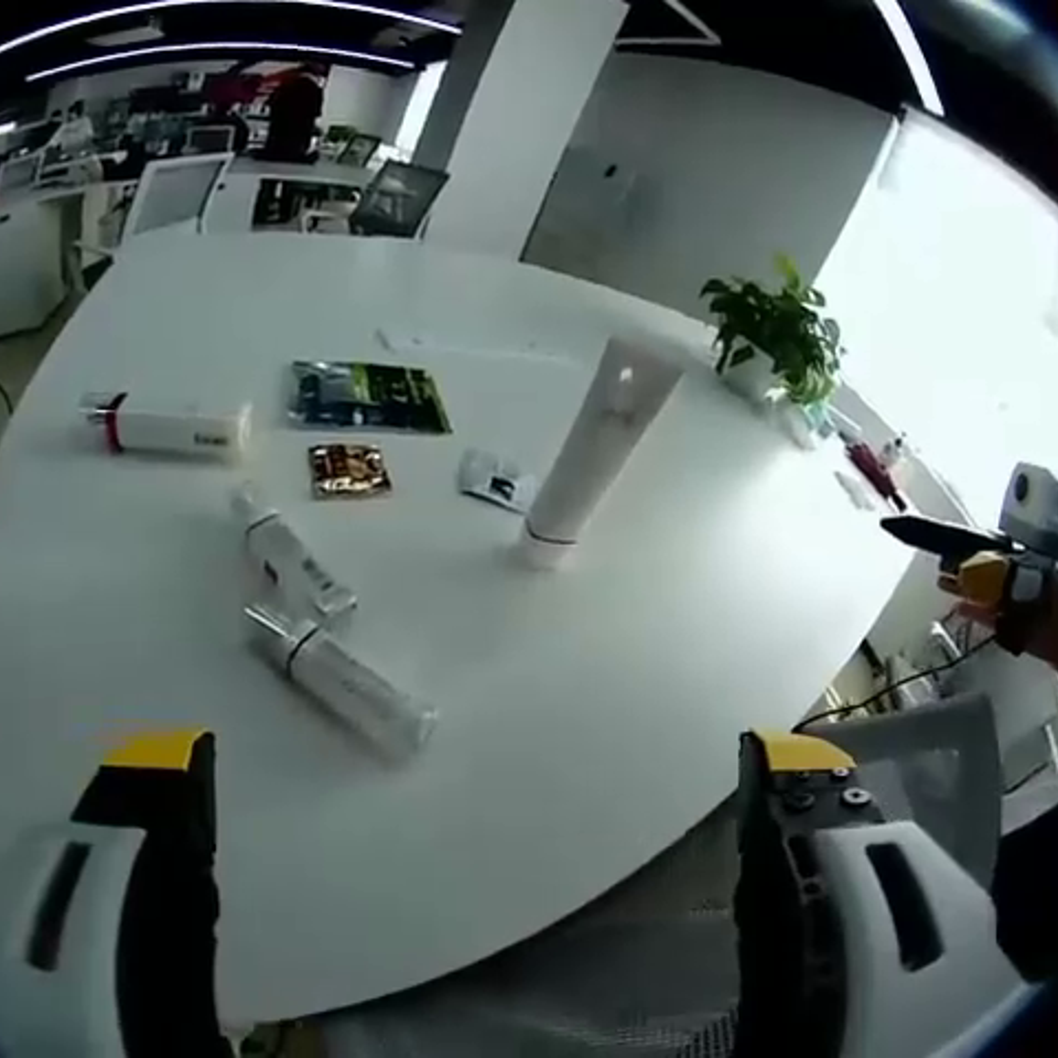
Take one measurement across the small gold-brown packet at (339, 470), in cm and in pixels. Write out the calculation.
Real span: about 6.4 cm
Edges: (309, 470), (386, 470)
Span in the image = 386 - 309 = 77 px
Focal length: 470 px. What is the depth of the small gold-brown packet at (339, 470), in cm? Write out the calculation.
Distance = focal length * real span / span in the image = 470 * 6.4 / 77 = 39.1 cm
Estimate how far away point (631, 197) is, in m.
2.52
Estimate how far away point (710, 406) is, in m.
0.79
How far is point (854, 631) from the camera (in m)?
0.46
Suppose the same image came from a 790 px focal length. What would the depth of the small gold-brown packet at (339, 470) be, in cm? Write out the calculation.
Distance = focal length * real span / span in the image = 790 * 6.4 / 77 = 65.7 cm
